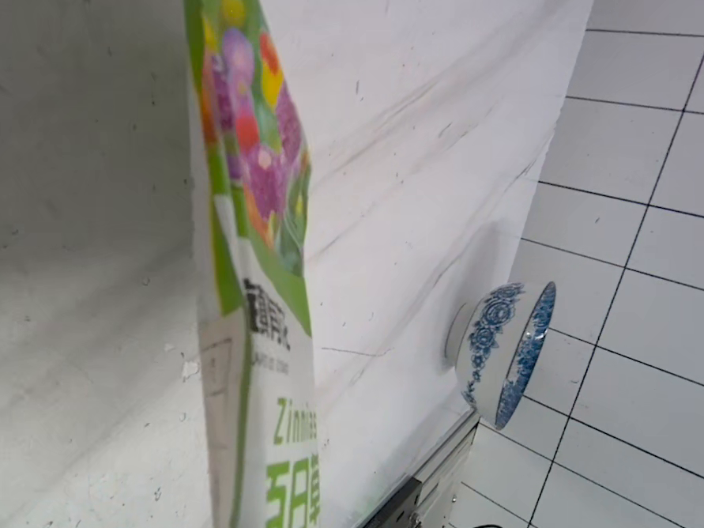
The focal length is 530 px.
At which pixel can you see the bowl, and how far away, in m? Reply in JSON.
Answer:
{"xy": [503, 353], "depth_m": 0.460}

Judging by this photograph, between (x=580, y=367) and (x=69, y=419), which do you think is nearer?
(x=69, y=419)

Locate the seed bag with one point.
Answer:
(256, 209)

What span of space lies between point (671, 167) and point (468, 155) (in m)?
0.30

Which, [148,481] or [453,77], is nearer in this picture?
[148,481]

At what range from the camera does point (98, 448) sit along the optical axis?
154 millimetres

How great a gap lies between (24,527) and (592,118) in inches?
24.31

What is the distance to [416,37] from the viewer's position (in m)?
0.26

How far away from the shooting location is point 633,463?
0.67m

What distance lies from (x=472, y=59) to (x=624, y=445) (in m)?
0.50

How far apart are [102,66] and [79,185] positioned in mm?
27

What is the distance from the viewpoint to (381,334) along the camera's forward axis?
1.171 ft

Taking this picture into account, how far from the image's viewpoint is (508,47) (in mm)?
393

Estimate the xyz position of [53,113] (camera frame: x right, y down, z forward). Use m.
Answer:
(-0.068, -0.033, 0.111)

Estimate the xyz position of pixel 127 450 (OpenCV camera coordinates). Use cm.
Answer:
(-7.6, 6.0, 16.7)

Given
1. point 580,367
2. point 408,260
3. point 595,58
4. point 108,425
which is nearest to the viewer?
point 108,425

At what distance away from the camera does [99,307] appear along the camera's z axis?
0.14m

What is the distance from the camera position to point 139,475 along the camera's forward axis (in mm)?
177

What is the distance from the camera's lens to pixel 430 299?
1.399 feet
